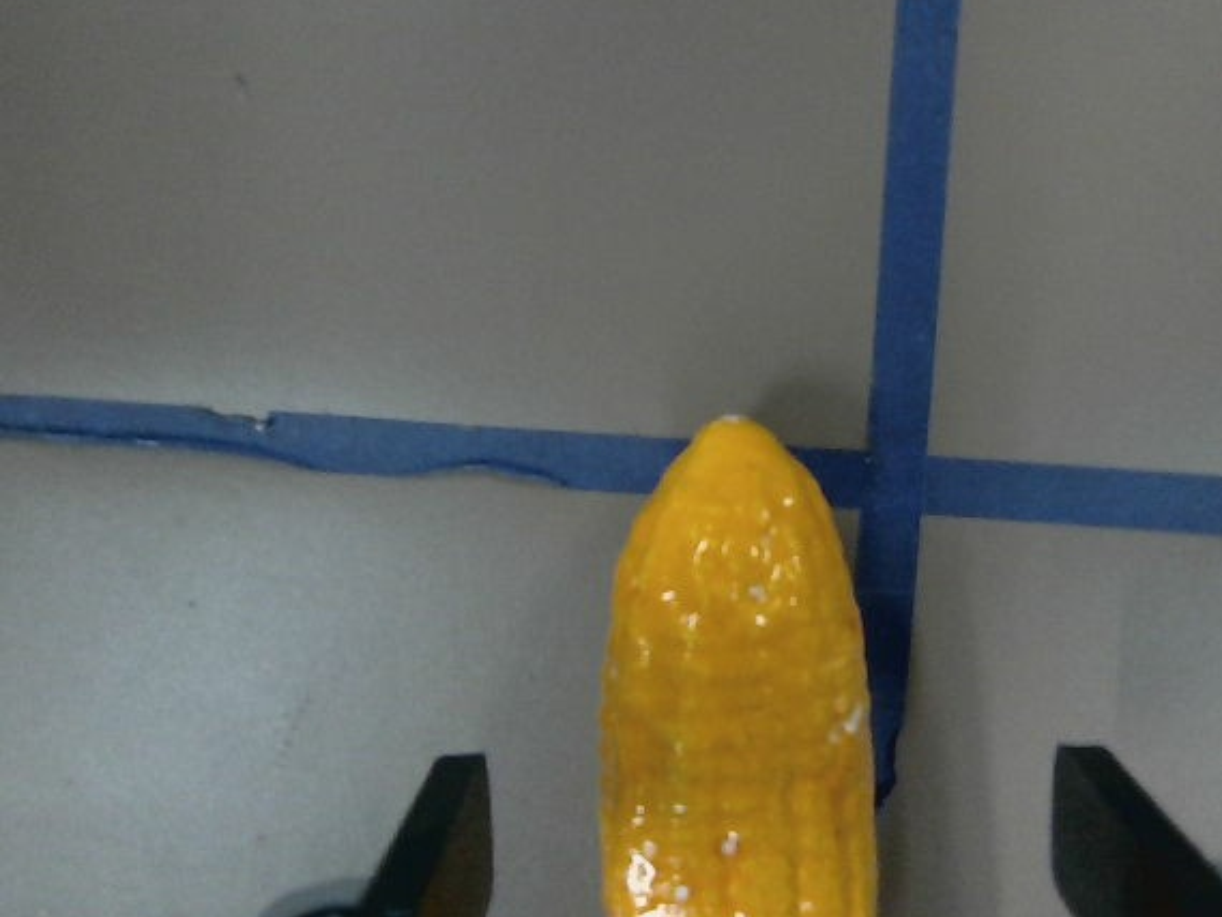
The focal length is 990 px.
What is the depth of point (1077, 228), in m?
0.148
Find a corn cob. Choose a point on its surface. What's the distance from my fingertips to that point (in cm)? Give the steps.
Where the fingertips would meet: pixel (767, 787), depth ~ 16.0 cm
Corn cob: pixel (737, 754), depth ~ 12.2 cm
Forward = object depth - fingertip depth = 12.2 - 16.0 = -3.8 cm
Right of the fingertips ~ -0.6 cm
Down from the fingertips ~ -1.8 cm
Straight-line distance = sqrt(forward**2 + right**2 + down**2) = sqrt((-3.8)**2 + (-0.6)**2 + (-1.8)**2) = 4.2 cm
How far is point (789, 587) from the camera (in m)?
0.124
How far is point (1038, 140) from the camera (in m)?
0.147
